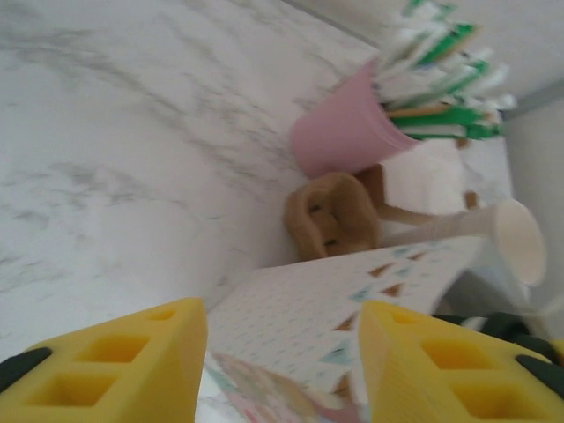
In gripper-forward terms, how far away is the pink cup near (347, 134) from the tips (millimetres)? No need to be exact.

307 mm.

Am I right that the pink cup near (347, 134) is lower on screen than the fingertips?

No.

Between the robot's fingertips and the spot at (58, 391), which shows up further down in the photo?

The spot at (58, 391).

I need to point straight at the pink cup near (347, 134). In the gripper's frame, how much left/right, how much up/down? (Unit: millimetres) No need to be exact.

68 mm to the right / 40 mm down.

